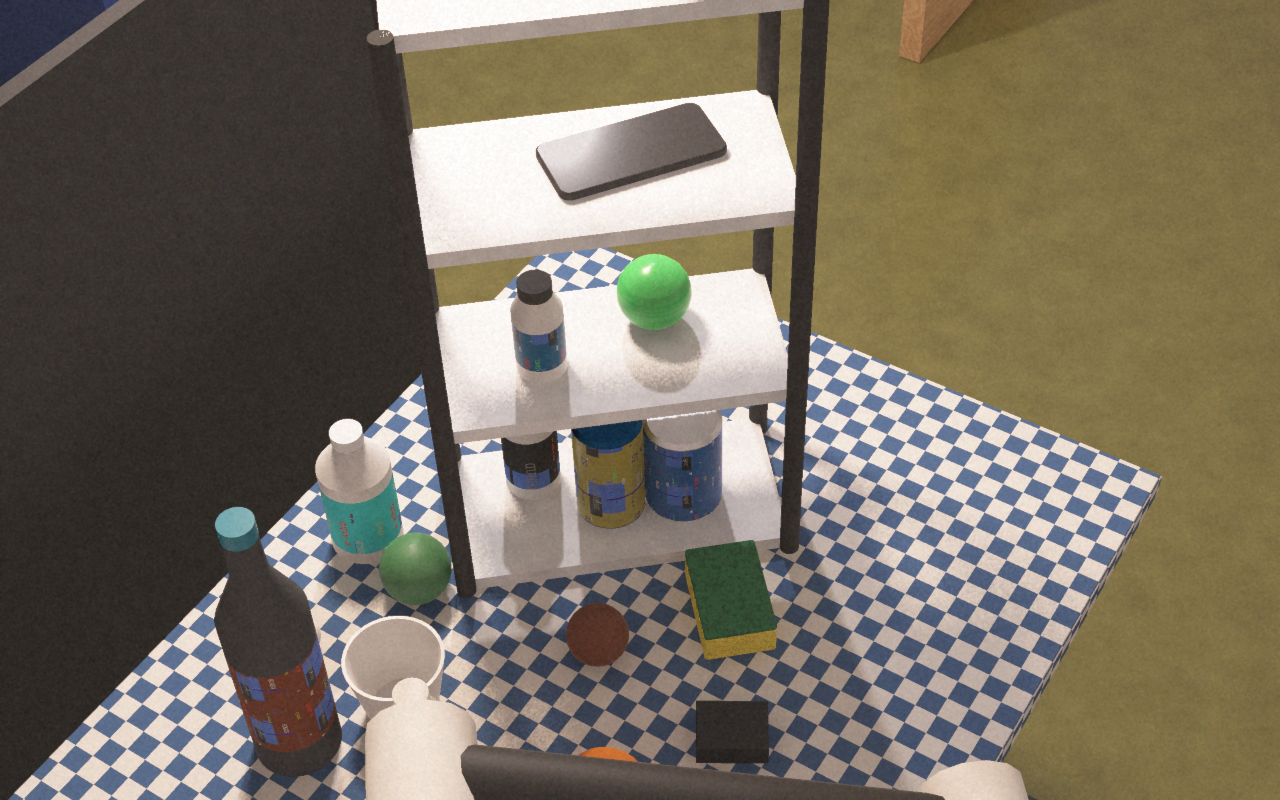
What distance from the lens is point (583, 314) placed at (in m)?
1.67

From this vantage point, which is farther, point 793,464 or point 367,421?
point 367,421

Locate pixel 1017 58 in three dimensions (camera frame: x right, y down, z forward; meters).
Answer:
(0.674, -0.610, 3.322)

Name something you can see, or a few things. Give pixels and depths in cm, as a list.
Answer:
- ball [654, 292]: 161.0 cm

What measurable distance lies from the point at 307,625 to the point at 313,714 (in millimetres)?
104

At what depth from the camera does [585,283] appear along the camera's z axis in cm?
202.0

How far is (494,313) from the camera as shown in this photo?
167.8cm

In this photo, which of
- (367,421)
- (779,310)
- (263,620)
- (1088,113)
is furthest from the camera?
(1088,113)

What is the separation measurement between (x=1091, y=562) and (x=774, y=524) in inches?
11.74

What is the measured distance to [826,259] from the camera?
2977 mm

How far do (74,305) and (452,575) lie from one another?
1.445 feet

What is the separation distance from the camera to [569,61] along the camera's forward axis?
3352 millimetres

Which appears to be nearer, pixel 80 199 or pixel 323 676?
pixel 323 676

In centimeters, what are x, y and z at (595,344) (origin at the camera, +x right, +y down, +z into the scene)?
(-3.9, -4.9, 164.8)

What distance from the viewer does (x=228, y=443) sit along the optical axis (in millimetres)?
2069

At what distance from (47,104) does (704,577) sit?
0.72 metres

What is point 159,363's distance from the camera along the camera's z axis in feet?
6.26

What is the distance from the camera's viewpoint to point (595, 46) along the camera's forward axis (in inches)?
133.09
